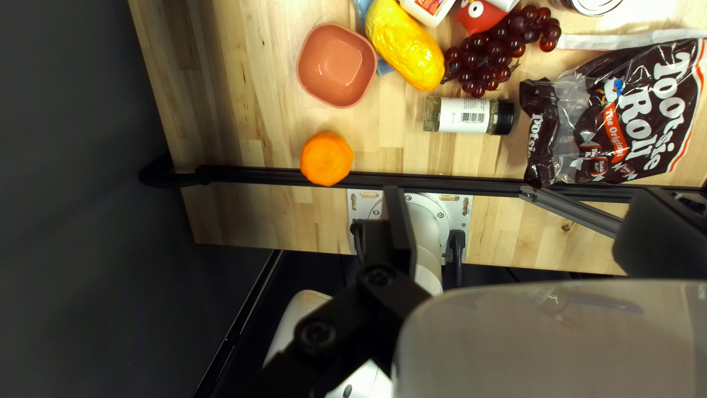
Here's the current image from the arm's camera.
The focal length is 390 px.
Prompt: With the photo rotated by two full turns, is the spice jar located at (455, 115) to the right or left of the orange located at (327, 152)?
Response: Right

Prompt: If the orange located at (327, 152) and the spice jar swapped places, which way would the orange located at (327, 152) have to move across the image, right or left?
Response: Right

